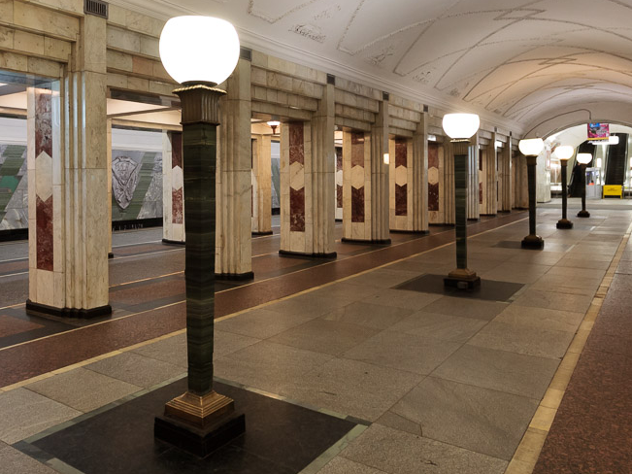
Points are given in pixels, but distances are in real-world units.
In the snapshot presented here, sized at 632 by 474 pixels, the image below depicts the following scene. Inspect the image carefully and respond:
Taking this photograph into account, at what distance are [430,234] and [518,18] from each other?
6509 millimetres

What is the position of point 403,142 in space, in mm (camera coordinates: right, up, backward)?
(2593, 3016, -16588)

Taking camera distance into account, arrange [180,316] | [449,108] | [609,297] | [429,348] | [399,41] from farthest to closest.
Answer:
[449,108] > [399,41] > [609,297] > [180,316] > [429,348]

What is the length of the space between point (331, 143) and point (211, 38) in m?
8.29

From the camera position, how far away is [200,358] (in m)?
3.25

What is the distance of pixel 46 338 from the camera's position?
5.16 meters

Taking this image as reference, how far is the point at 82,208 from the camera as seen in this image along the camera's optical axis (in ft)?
19.5

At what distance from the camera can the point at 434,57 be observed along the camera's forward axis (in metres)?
13.7

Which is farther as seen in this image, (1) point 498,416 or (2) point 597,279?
(2) point 597,279

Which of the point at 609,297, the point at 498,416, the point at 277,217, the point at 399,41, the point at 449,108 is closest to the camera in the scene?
the point at 498,416

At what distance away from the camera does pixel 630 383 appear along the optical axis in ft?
15.1

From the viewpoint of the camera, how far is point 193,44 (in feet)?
9.31

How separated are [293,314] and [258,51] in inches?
195

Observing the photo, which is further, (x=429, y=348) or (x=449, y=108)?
(x=449, y=108)

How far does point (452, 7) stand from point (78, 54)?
7.86 m

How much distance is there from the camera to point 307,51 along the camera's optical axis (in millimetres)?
10085

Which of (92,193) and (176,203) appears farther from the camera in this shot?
(176,203)

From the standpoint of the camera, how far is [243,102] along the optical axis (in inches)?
337

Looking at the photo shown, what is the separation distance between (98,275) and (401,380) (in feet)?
12.7

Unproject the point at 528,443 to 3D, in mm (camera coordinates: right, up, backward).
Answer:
(1207, -1198, -3450)

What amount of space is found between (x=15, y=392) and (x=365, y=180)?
11041 mm

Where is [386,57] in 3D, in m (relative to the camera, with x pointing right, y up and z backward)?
(1.59, 4.25, -12.24)

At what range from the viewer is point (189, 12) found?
23.5ft
